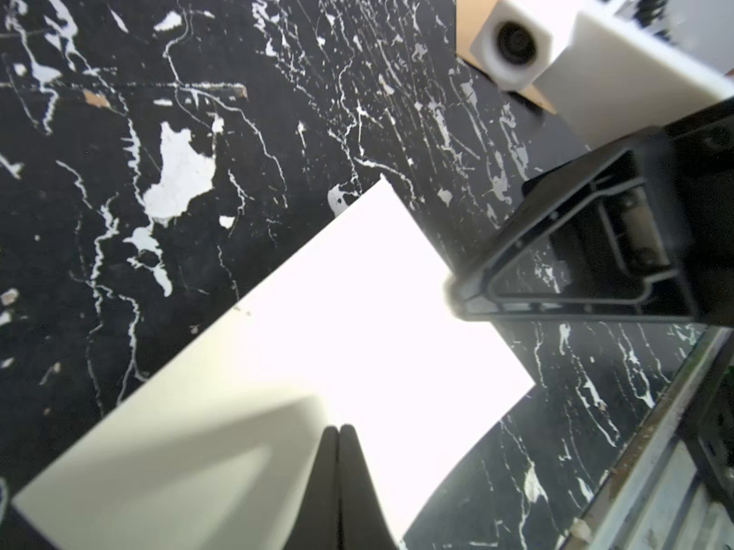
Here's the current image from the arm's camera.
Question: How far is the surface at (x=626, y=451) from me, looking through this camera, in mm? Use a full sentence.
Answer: The surface at (x=626, y=451) sits 217 millimetres from the camera.

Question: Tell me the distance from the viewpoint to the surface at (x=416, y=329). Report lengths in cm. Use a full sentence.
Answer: The camera sees the surface at (x=416, y=329) at a depth of 12 centimetres.

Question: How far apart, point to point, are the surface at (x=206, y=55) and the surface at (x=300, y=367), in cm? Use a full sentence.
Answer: The real-world distance between the surface at (x=206, y=55) and the surface at (x=300, y=367) is approximately 14 centimetres.

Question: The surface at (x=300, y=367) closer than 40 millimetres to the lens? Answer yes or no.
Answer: No.

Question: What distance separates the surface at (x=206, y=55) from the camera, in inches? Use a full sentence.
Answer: From where the picture was taken, the surface at (x=206, y=55) is about 5 inches away.

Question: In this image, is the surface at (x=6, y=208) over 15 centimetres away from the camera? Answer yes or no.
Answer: No.

